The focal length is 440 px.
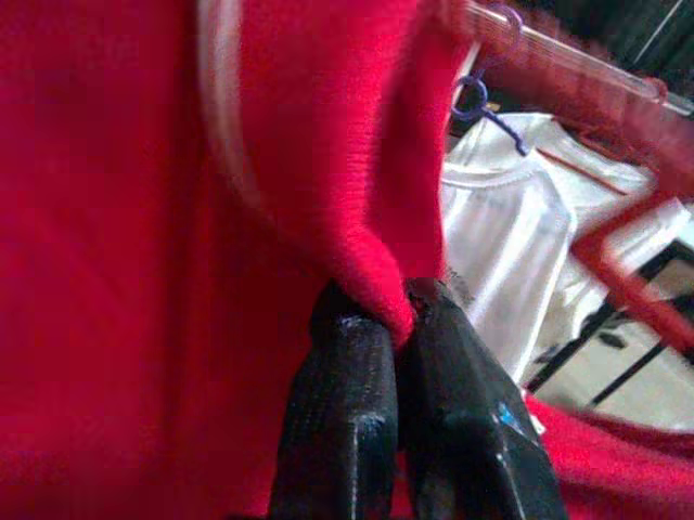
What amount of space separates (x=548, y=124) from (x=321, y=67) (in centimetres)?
70.4

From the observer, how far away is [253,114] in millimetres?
71

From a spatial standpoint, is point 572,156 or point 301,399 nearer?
point 301,399

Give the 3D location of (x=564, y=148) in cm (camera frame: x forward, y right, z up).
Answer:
(69.1, 33.4, 17.7)

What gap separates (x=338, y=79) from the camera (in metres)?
0.06

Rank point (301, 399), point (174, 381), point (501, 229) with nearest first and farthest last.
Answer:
point (301, 399), point (174, 381), point (501, 229)

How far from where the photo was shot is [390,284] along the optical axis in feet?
0.23

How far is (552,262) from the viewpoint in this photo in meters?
0.52

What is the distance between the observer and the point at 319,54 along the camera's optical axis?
6.5cm

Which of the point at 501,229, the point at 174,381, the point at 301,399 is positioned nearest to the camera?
the point at 301,399

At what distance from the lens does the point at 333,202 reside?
6.7 centimetres

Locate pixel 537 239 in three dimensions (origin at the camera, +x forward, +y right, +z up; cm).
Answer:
(51.9, 21.8, 2.5)

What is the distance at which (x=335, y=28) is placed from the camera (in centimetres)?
6.6

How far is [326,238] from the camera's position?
0.07m

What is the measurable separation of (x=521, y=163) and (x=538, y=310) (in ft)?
0.60

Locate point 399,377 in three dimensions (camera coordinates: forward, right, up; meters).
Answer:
(0.069, 0.007, -0.018)

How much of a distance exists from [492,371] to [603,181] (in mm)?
753

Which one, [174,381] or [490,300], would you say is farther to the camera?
[490,300]

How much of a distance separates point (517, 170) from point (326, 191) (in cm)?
47.4

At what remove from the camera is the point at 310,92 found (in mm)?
65
